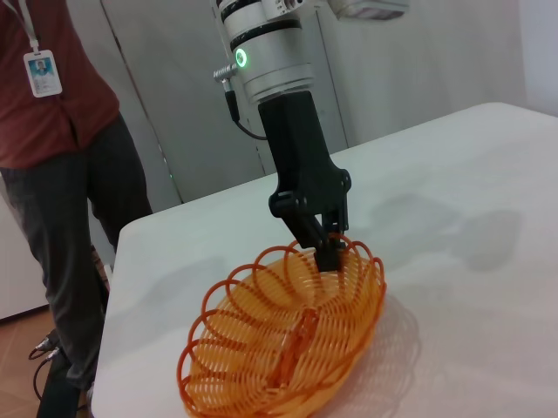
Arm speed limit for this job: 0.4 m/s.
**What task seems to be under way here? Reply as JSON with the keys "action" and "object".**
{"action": "gripping or moving by the rim", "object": "orange basket"}

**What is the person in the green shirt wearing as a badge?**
The shirt is dark red, not green, and the badge is a white ID card on a lanyard.

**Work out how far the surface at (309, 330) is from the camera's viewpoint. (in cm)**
Approx. 38.9 cm

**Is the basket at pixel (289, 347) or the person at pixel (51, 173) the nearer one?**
The basket

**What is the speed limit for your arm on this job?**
Your arm speed limit is 0.4 m/s.

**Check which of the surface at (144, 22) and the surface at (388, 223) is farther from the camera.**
The surface at (144, 22)

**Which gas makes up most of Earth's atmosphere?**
Nitrogen

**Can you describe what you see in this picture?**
A robot arm with a black gripper is at the rim of an orange woven basket on a white table, with a red-orange object inside the basket and a person standing nearby.

